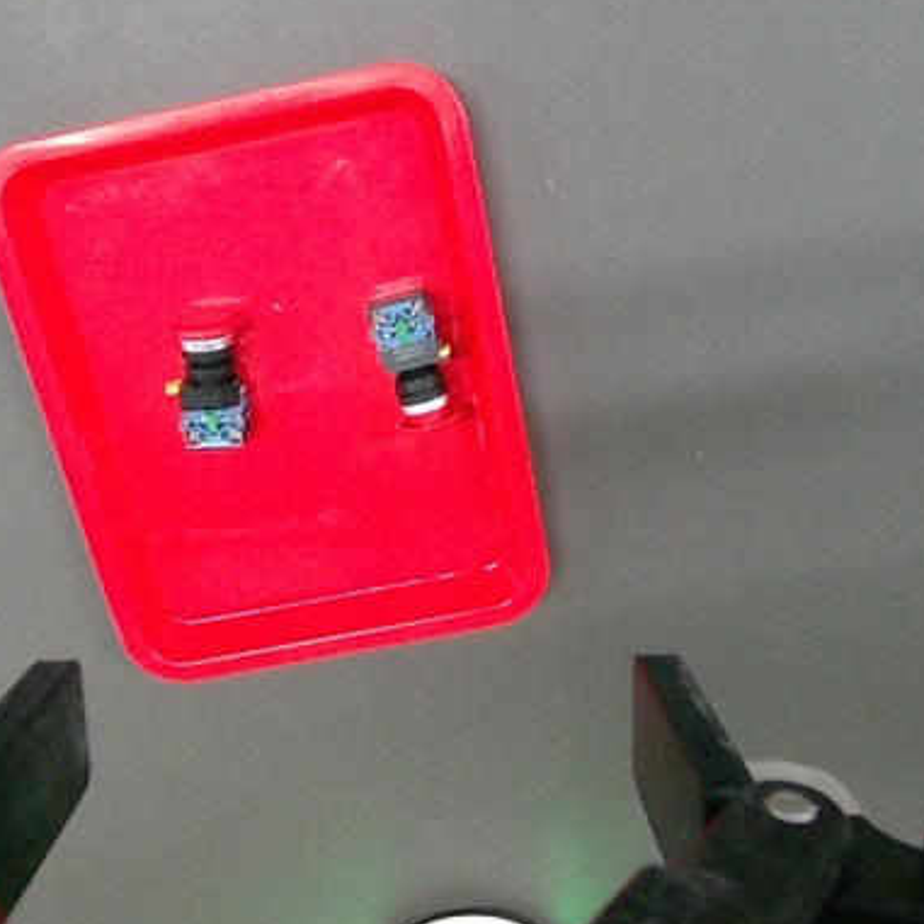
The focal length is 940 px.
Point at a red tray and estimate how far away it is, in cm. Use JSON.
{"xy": [352, 529], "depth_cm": 58.4}
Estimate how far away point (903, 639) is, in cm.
61.2
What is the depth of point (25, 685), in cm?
14.0
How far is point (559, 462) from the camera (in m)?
0.575
